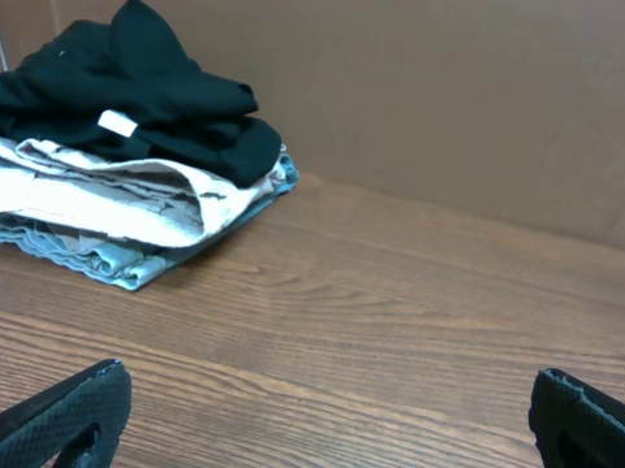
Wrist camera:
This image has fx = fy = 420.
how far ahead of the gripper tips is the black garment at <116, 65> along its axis 33.1 cm
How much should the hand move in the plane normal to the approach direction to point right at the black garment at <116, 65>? left 19.3 cm, up 4.3 cm
